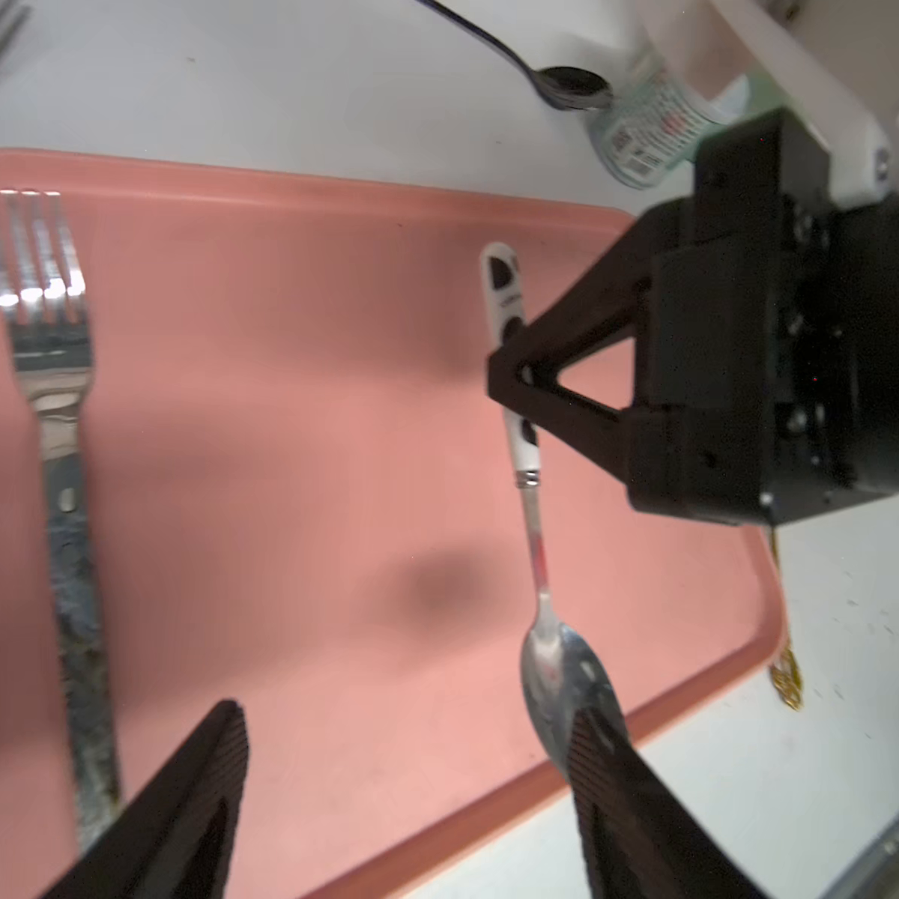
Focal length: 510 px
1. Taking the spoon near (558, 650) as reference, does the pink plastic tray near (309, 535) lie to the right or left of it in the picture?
left
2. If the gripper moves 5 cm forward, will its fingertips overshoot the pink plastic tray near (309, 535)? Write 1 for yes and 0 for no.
0
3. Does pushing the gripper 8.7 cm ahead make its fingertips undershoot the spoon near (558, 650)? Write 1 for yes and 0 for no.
0
